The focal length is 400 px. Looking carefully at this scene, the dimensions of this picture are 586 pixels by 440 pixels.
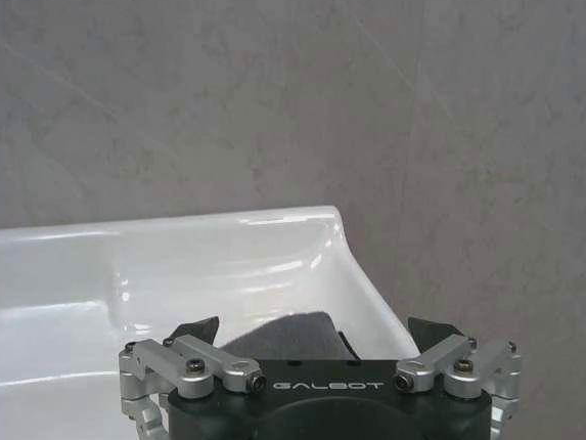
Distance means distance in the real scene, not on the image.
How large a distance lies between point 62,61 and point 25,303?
0.210 meters

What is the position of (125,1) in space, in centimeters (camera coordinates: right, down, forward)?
(-12.9, -16.8, 30.8)

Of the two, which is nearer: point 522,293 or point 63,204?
point 63,204

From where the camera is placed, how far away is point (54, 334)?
0.340 metres

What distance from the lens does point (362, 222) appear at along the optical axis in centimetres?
43.7

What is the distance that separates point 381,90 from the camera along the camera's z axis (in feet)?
1.263

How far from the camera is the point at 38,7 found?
0.973 ft

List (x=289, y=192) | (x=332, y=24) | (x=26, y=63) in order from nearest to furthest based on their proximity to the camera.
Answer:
(x=26, y=63) < (x=332, y=24) < (x=289, y=192)

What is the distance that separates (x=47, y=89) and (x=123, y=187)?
0.095 metres

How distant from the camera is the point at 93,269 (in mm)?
353

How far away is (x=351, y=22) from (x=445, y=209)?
228 millimetres

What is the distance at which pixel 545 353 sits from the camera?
24.01 inches

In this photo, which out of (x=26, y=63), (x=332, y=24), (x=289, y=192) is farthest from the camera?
(x=289, y=192)

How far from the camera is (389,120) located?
398mm

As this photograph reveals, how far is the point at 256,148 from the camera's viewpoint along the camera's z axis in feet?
1.233

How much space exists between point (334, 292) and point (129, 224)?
0.654 feet

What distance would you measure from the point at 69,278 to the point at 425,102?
377 millimetres

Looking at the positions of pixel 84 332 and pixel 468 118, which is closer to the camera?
pixel 84 332

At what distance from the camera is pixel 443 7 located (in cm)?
37.0

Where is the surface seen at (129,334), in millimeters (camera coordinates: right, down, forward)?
(-142, 99, 342)

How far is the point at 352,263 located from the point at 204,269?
13.8 centimetres

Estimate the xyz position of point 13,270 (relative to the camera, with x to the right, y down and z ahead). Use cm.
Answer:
(-24.4, 4.4, 34.3)

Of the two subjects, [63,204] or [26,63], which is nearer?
[26,63]
